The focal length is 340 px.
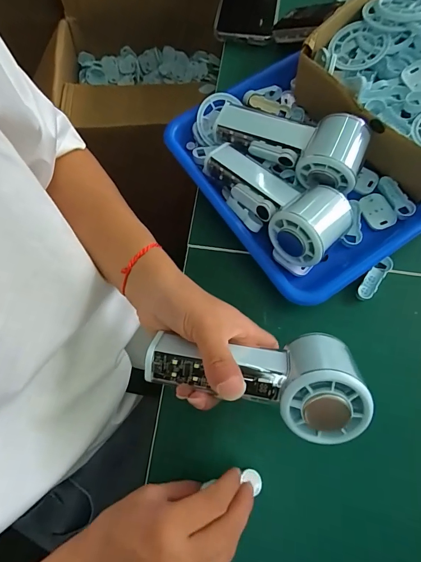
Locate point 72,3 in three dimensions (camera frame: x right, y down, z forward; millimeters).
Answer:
(-296, -593, 720)

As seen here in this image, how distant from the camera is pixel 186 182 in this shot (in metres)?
0.60

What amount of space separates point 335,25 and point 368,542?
56.2cm

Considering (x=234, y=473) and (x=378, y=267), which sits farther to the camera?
(x=378, y=267)

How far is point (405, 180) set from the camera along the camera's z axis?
1.101ft

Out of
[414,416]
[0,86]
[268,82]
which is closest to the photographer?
[0,86]

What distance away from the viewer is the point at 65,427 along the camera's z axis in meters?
0.27

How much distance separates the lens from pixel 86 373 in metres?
0.29

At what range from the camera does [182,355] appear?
0.797 feet

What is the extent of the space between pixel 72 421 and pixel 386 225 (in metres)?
0.35

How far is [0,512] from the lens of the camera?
0.746 feet

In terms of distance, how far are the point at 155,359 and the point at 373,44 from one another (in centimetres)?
36.1

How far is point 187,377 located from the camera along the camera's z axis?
0.25 m

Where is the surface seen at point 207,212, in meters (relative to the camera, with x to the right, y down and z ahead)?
(-0.003, -0.072, 0.352)

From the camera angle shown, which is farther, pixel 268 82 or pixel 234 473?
pixel 268 82

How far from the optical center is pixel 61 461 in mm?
266

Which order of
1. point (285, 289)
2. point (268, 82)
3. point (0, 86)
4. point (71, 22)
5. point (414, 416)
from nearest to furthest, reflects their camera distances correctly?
point (0, 86)
point (285, 289)
point (268, 82)
point (414, 416)
point (71, 22)

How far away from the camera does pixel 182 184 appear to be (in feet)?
1.96

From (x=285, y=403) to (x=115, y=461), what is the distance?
234mm

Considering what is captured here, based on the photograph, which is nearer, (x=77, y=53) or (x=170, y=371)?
(x=170, y=371)

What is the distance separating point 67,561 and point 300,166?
0.36 m

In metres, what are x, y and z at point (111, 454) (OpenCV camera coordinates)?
(-0.107, 0.188, 0.365)

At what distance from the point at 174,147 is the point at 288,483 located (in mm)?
437
